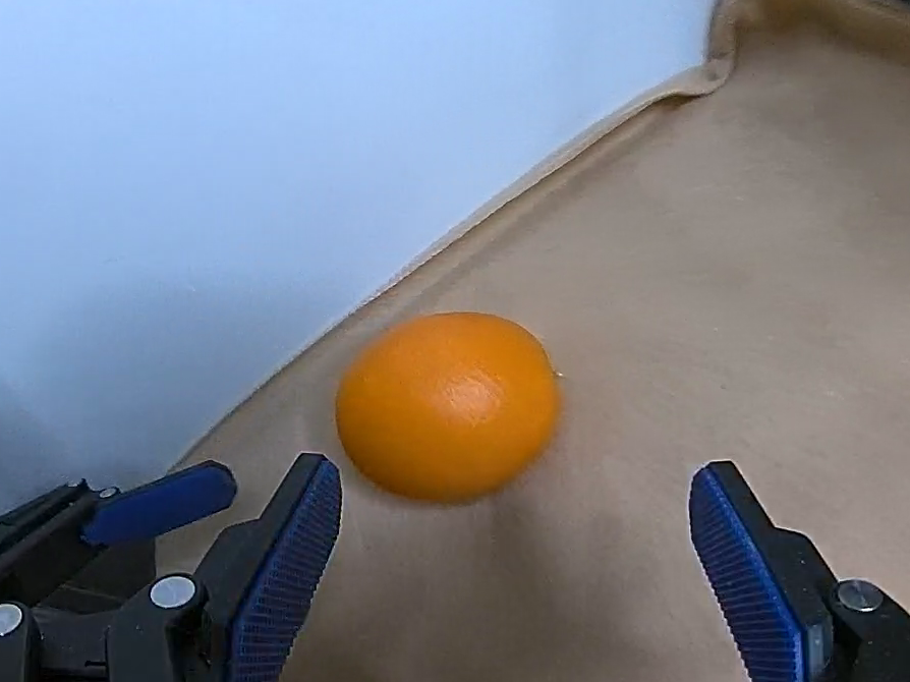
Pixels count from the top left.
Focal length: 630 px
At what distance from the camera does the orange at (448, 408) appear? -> 7.3 inches
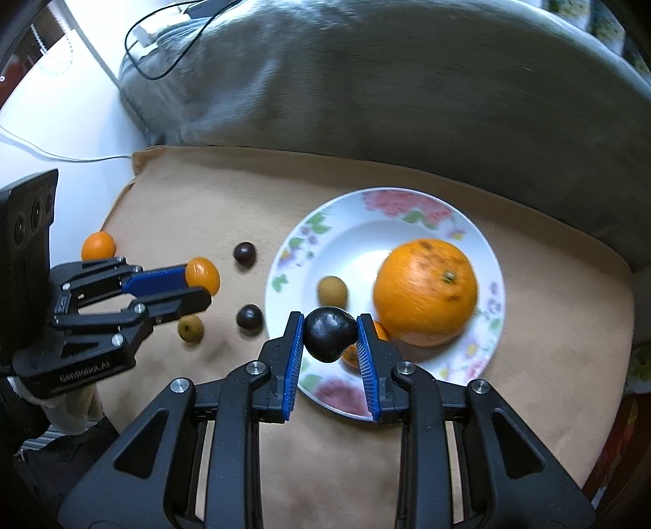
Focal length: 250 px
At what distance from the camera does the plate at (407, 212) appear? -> 7.8 inches
